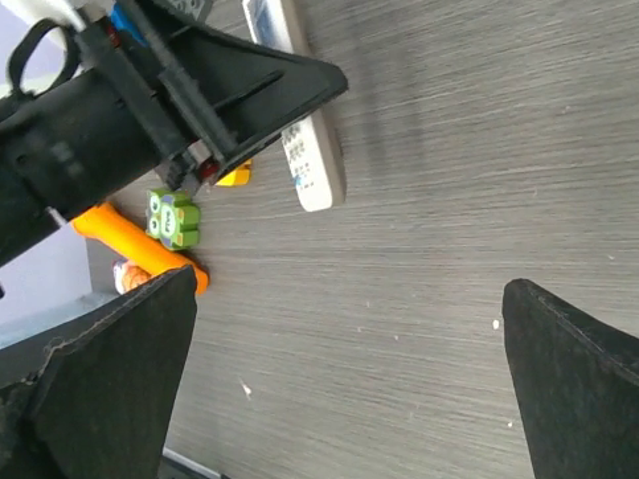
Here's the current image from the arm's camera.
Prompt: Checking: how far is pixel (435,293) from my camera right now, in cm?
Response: 37.2 cm

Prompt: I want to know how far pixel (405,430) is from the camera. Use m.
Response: 0.407 m

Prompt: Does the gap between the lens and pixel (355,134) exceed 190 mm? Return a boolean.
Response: True

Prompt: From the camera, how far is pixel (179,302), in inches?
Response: 5.6 in

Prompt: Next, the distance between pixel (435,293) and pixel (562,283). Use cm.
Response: 8.6 cm

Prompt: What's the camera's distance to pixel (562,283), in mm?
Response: 309 mm

